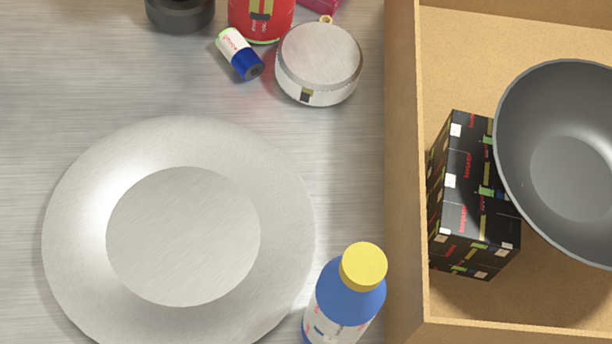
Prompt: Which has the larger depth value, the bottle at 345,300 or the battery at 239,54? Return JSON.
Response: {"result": "battery"}

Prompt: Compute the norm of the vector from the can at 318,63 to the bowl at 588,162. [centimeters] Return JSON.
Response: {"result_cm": 26.2}

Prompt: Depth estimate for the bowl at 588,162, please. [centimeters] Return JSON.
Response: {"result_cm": 60.0}

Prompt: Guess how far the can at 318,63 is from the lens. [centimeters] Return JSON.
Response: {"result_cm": 66.4}

